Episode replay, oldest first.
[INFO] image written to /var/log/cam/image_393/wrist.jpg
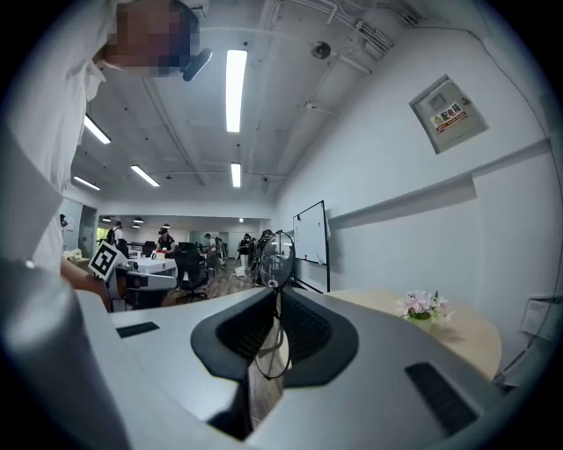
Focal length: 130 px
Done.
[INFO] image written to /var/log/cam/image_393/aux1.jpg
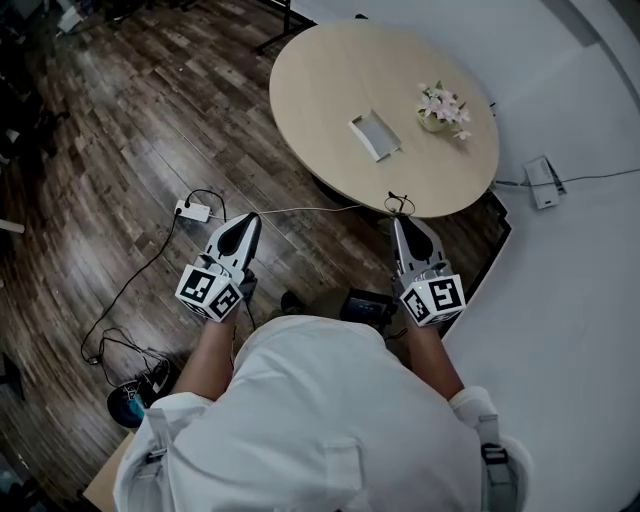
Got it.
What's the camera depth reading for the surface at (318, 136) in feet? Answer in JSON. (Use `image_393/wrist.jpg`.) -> {"result_ft": 7.2}
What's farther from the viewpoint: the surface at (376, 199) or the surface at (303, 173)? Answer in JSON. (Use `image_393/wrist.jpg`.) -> {"result": "surface at (303, 173)"}
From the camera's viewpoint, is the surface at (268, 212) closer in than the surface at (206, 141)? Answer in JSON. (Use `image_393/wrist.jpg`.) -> {"result": false}
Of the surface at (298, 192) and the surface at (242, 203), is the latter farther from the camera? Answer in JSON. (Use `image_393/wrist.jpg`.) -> {"result": true}
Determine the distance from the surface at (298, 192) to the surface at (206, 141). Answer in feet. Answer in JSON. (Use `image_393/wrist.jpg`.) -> {"result_ft": 8.7}
